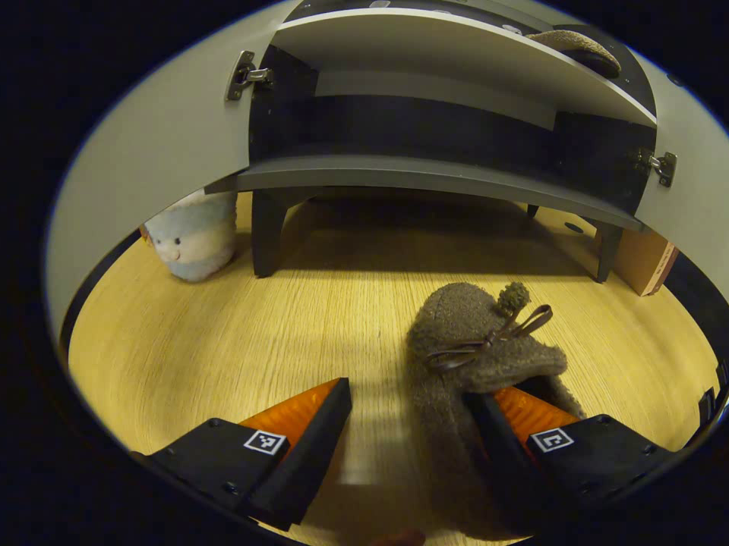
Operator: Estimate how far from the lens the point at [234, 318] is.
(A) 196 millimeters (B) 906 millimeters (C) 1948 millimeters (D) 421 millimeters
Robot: A
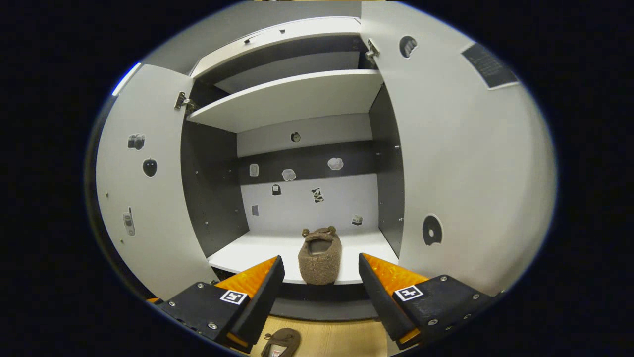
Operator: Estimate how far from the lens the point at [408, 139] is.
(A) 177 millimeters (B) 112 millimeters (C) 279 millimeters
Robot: A
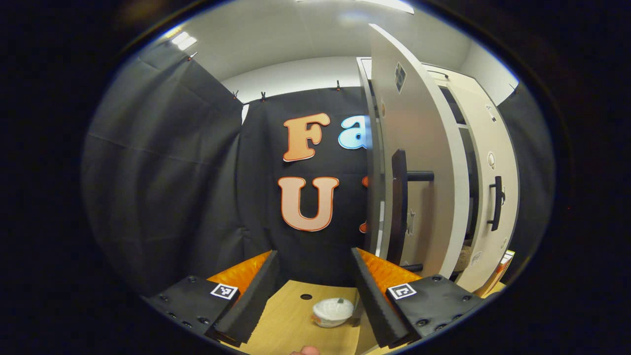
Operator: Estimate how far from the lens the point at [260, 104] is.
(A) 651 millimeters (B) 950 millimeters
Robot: B
